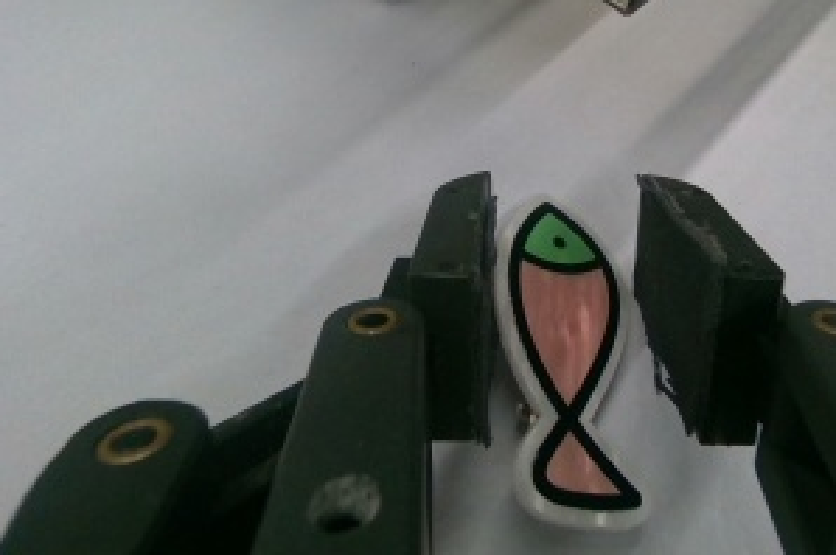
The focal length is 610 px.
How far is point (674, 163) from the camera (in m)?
0.13
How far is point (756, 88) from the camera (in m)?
0.14
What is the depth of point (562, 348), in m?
0.09
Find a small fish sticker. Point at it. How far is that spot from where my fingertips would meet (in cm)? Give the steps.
Where the fingertips would meet: at (559, 229), depth ~ 11.2 cm
Small fish sticker: at (556, 292), depth ~ 9.3 cm
Forward = object depth - fingertip depth = 9.3 - 11.2 = -1.9 cm
Right of the fingertips ~ -0.2 cm
Down from the fingertips ~ 0.9 cm
Total distance = sqrt(forward**2 + right**2 + down**2) = sqrt((-1.9)**2 + (-0.2)**2 + 0.9**2) = 2.1 cm
